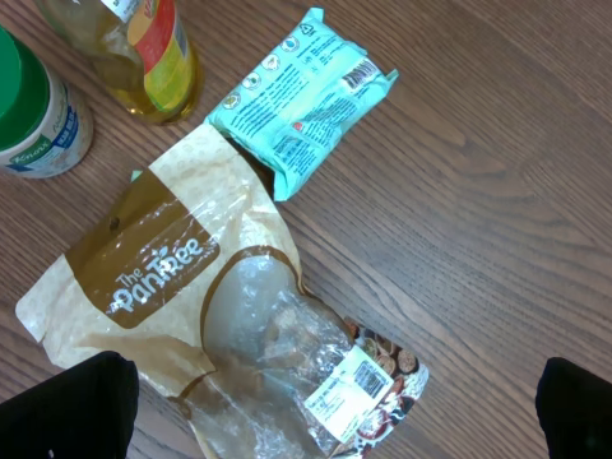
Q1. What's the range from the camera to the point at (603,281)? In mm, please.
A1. 304 mm.

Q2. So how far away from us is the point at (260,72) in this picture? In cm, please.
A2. 27.3 cm.

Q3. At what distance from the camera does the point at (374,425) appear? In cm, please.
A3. 26.4 cm.

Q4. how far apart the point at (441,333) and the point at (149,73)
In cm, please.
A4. 24.9 cm.

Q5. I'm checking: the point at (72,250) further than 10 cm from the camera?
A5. Yes.

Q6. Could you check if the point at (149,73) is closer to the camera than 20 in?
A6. Yes.

